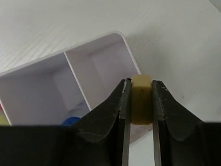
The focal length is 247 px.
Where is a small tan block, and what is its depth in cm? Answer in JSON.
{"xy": [142, 97], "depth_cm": 12.7}
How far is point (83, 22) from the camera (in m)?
0.29
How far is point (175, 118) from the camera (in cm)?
8.7
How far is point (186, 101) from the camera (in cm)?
28.4
